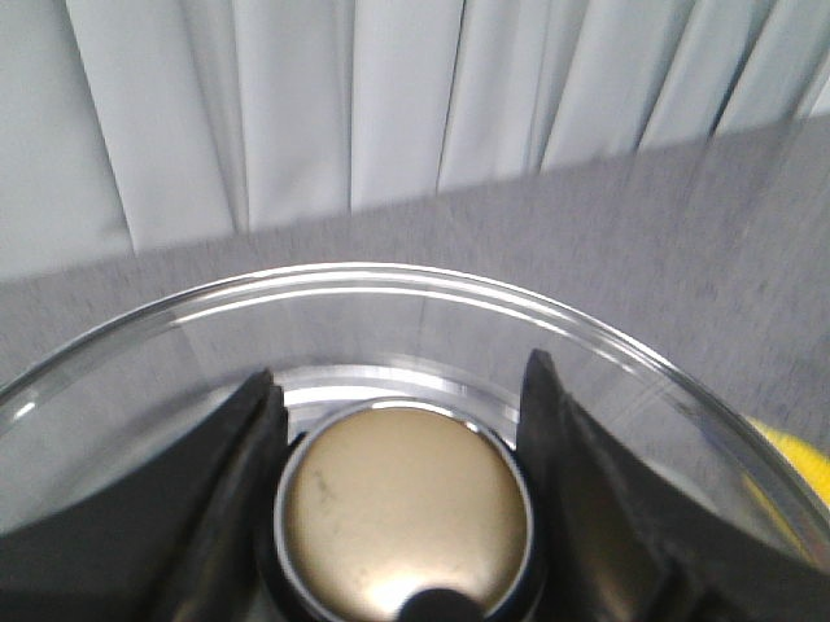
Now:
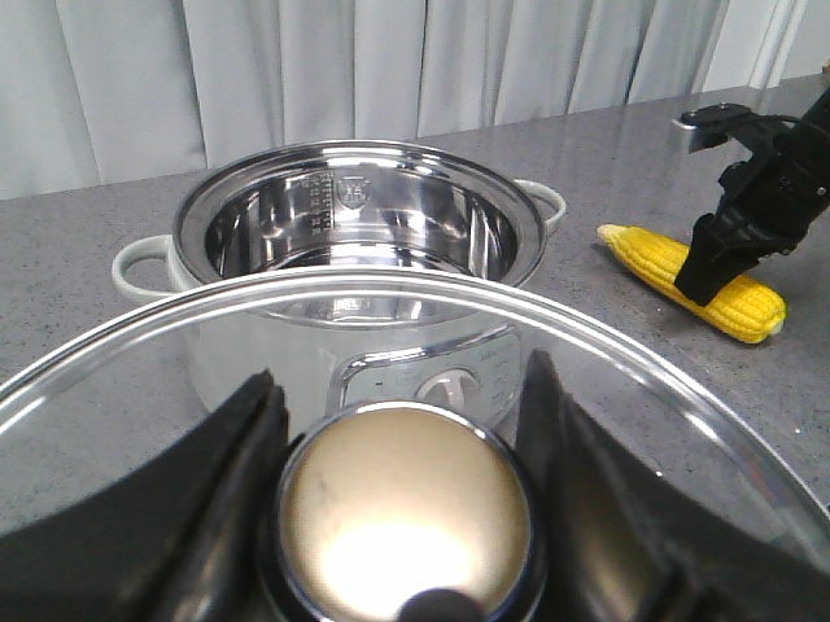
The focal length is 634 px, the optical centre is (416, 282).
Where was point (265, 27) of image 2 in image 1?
[212, 53]
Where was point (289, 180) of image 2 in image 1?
hidden
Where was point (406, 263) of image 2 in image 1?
hidden
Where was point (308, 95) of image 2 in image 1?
[282, 144]
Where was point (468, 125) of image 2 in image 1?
[508, 166]
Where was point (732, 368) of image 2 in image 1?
out of view
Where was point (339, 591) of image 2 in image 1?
moved
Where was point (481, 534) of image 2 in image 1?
moved
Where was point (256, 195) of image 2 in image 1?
hidden
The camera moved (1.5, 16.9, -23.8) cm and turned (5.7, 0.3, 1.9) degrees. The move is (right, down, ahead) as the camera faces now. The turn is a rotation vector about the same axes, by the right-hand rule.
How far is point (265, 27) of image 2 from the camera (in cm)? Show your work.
Same point in image 1: (212, 53)
Lens distortion: small
With the camera's turn undone = (212, 53) rotated by (-5.7, -0.3, -1.9) degrees = (208, 128)
Disparity in y = 128 - 27 = 101 px
Pixels from centre = 128 - 282 = -154 px
Depth = (focal length × move down - pixels from centre × move ahead) / disparity = (634 × 16.9 - (-154) × (-23.8)) / 101 = (10714.6 - 3665.2) / 101 = 7049.4 / 101 = 69.8 cm
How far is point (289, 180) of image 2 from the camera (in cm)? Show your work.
Same point in image 1: hidden, so can't triangulate
Depth ≈ 48.7 cm
